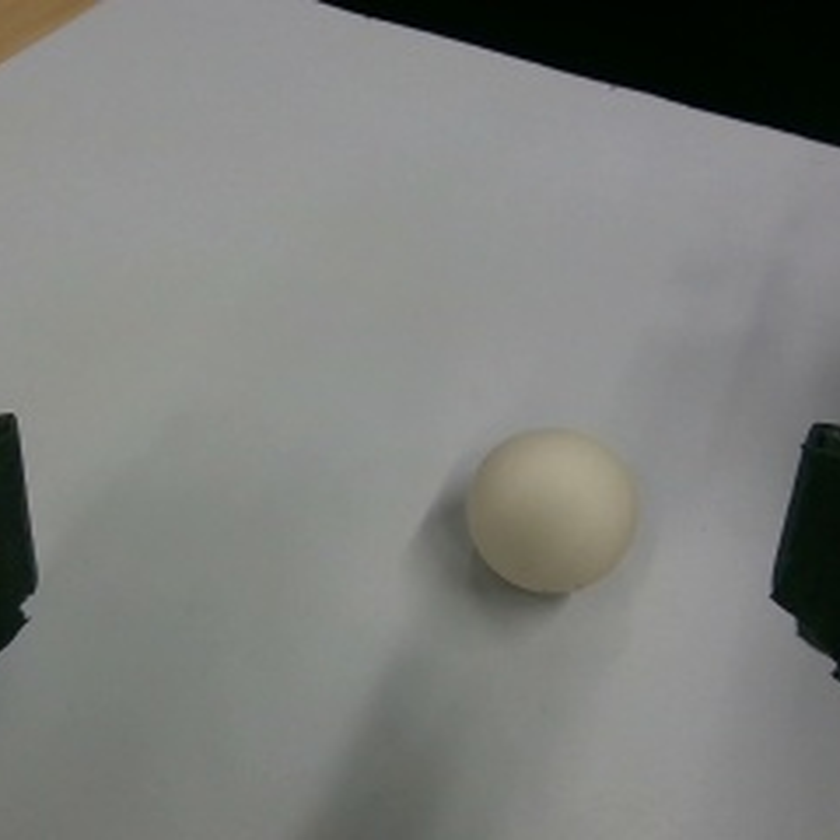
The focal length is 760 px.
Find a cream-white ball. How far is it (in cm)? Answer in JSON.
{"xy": [551, 498], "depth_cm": 16.9}
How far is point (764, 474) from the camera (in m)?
0.218
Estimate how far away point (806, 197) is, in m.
0.299
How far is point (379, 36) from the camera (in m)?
0.368
